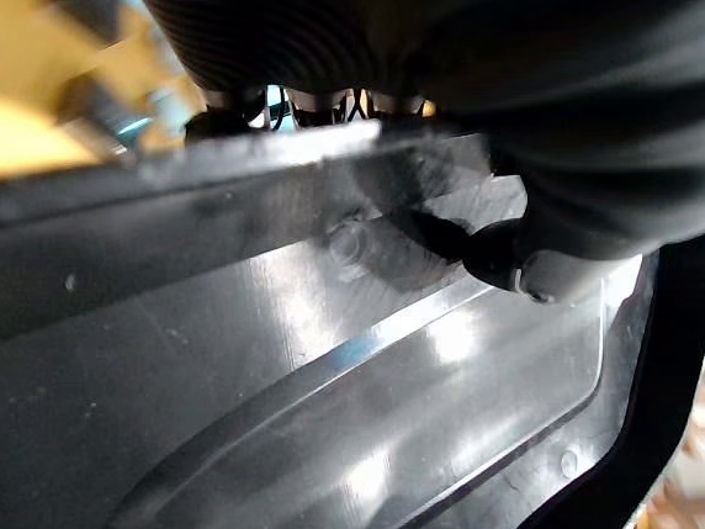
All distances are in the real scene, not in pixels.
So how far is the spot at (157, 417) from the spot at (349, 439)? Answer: 5.8 cm
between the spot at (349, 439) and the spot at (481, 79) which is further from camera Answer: The spot at (349, 439)
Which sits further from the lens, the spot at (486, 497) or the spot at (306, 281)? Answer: The spot at (486, 497)
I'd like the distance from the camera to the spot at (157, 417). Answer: 7.8 cm
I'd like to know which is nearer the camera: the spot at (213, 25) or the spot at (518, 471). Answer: The spot at (213, 25)
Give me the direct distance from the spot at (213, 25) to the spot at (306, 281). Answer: 5.3 cm
